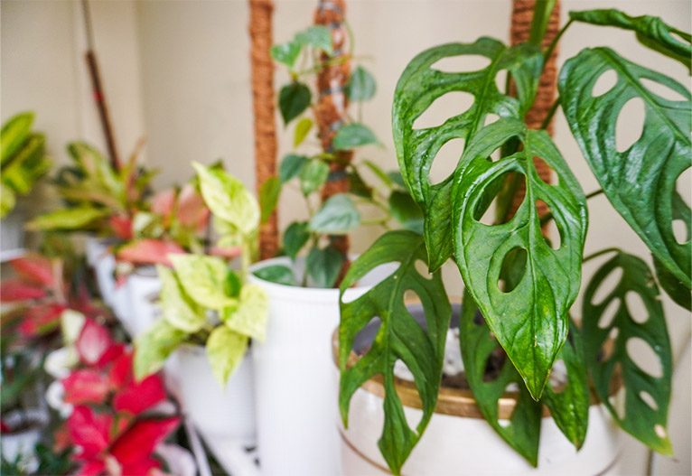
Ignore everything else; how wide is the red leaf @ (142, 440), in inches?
1.7 inches

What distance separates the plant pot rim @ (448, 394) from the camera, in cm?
41.0 centimeters

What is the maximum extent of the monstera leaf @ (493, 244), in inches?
6.1 inches

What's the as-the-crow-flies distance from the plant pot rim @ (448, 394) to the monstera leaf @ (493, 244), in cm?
15.3 centimeters

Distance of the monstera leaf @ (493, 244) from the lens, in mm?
307 millimeters

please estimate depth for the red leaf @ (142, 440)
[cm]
68.6 centimeters

